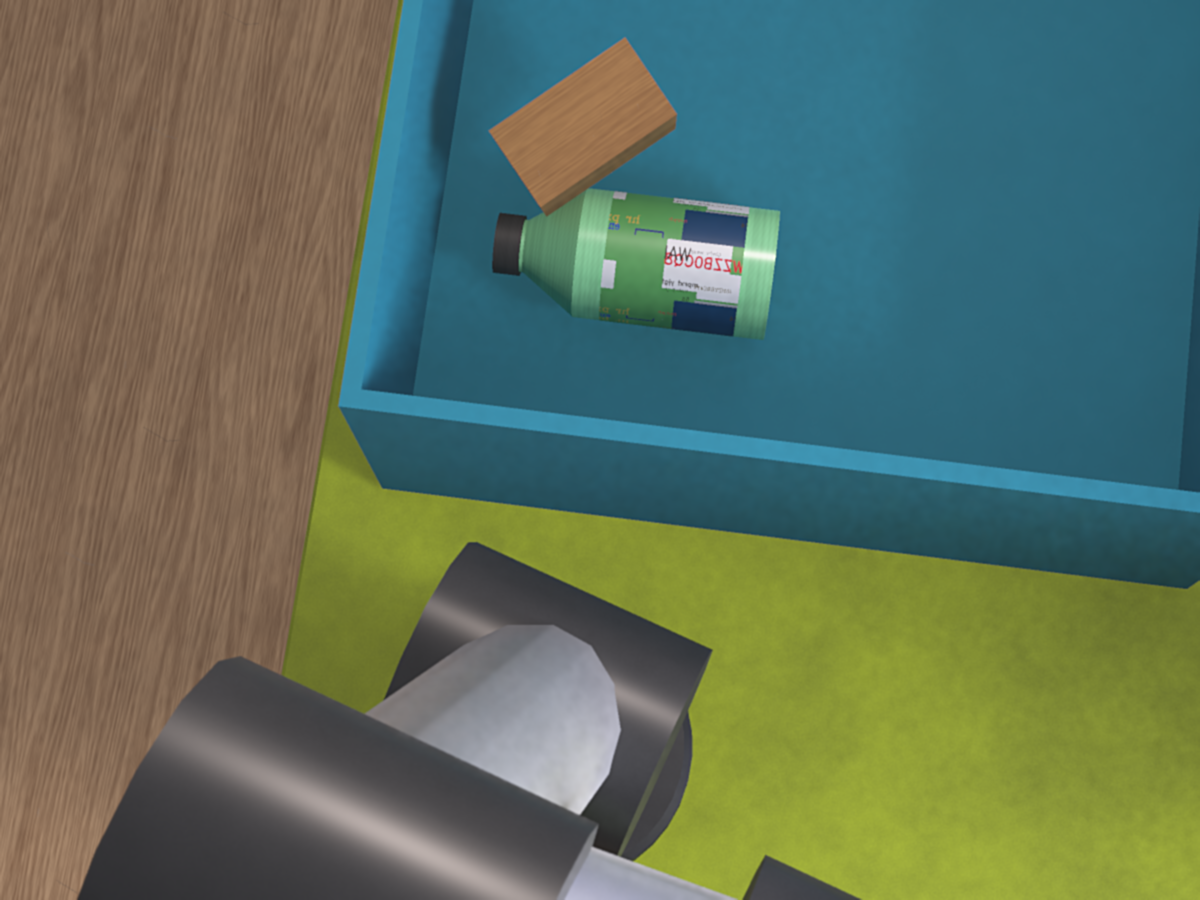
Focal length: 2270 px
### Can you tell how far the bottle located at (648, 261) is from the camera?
Seen from the camera, the bottle located at (648, 261) lies at a depth of 108.6 centimetres.

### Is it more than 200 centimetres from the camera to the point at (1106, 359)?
no

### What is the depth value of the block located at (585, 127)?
The z-distance from the camera to the block located at (585, 127) is 104.4 centimetres.

